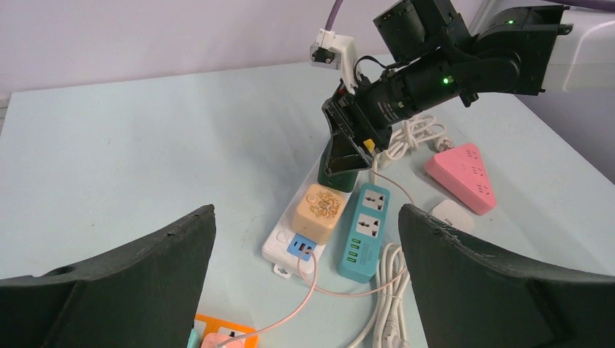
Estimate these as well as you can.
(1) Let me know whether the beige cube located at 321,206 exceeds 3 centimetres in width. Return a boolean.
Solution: True
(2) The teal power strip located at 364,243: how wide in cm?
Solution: Around 5.0 centimetres.
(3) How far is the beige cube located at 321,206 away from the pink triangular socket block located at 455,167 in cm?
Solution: Around 28.9 centimetres.
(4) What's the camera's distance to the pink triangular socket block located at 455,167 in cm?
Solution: Around 55.8 centimetres.
